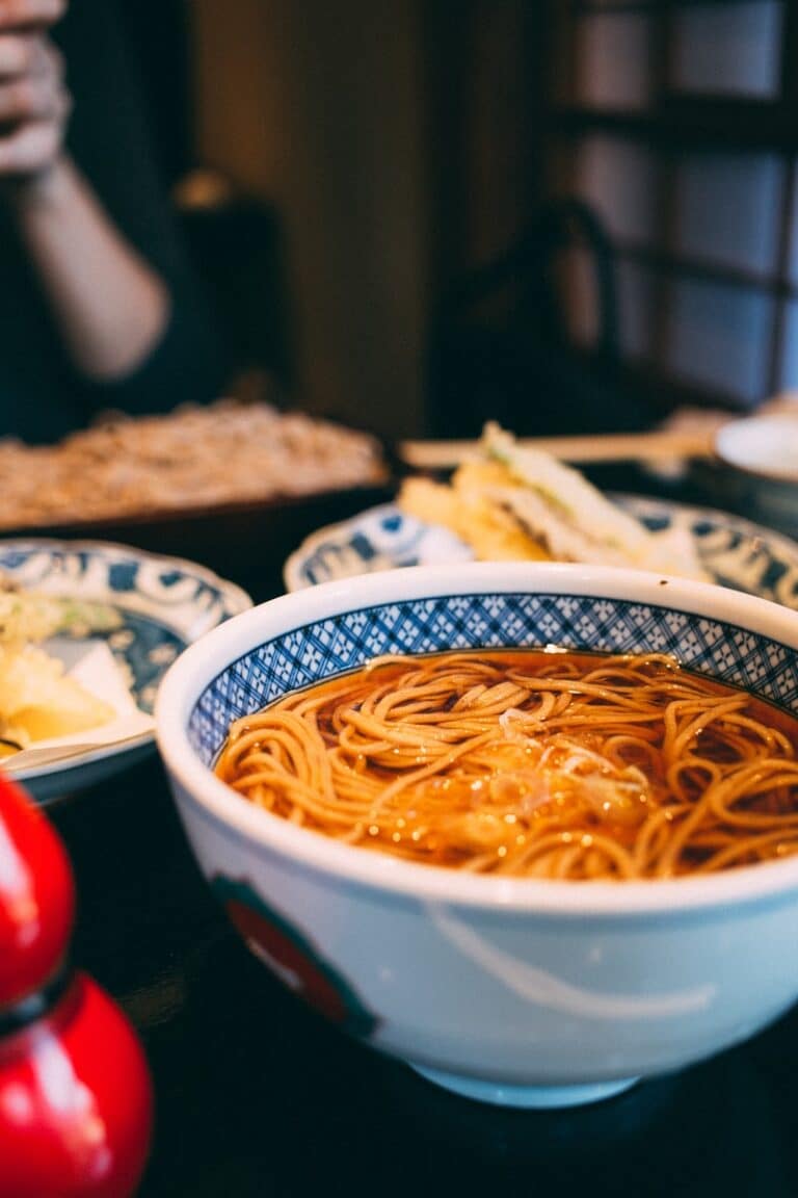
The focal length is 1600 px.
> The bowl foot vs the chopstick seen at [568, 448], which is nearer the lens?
bowl foot
